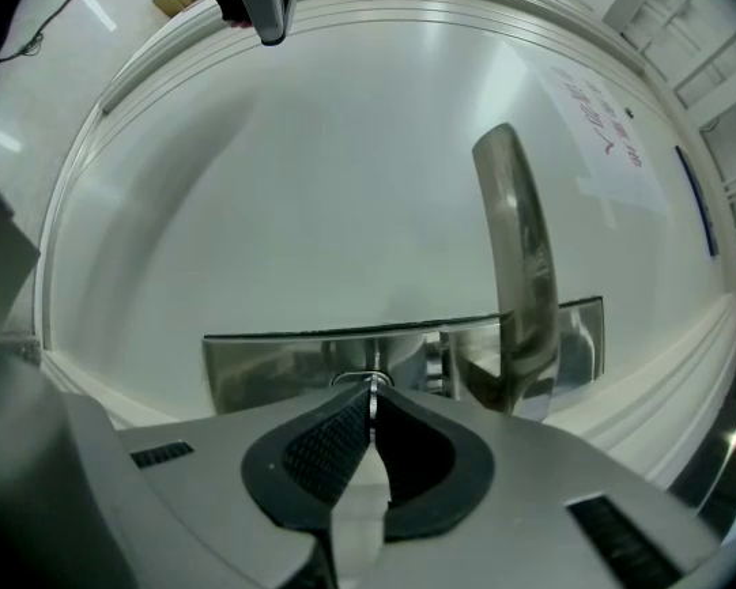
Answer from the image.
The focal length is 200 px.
Quick one: depth of the steel lock plate at (290, 362)? Give it in inches. -> 5.1 inches
Could you work out the distance between the spot at (527, 177) and the spot at (366, 95)? Give it in inches. -> 7.1 inches
The steel lock plate at (290, 362) is how far from the door handle at (520, 253)? Give it in inches. -> 5.5 inches
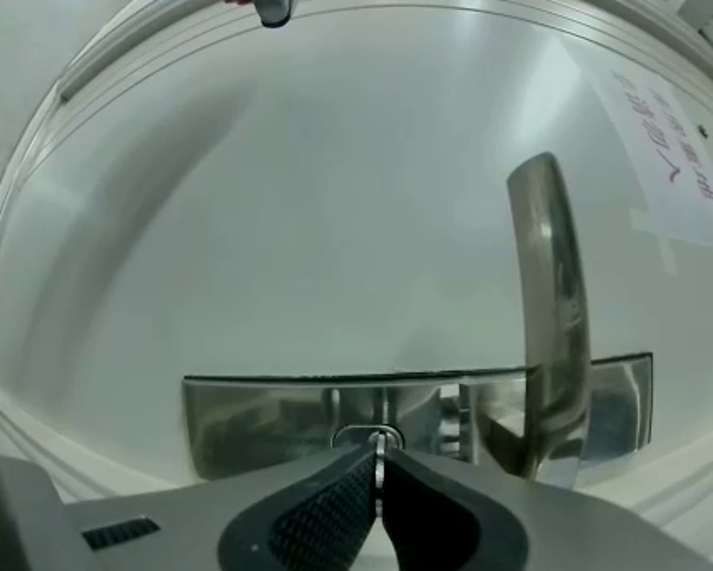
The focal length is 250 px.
Quick one: depth of the lock plate at (259, 419)? Give it in inches. -> 5.2 inches
Could you work out the distance between the lock plate at (259, 419) and the handle at (550, 303)? Give it in inches. -> 6.2 inches
The spot at (398, 371) is how far from the spot at (227, 127)? Give it in inches. -> 9.9 inches
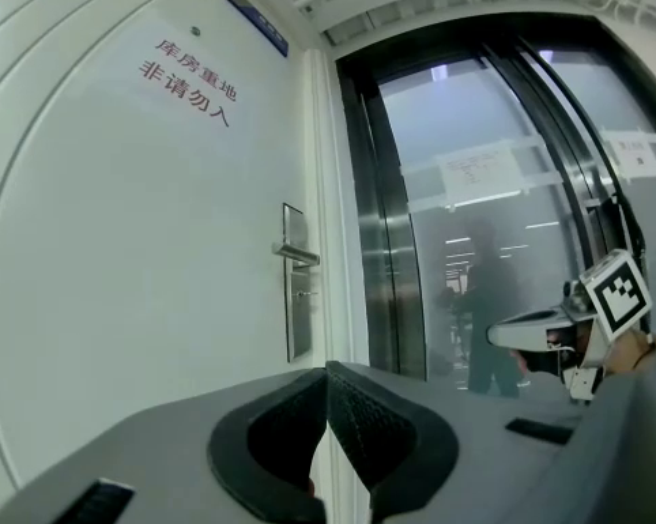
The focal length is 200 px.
Quick one: depth of the lock plate at (294, 282)? Give it in inches. -> 16.4 inches
Could you work out the distance between the spot at (407, 233) and the lock plate at (294, 282)? Give it in inches. -> 22.2 inches
The spot at (472, 159) is how far from the spot at (387, 251)? Give it in inches. -> 21.0 inches
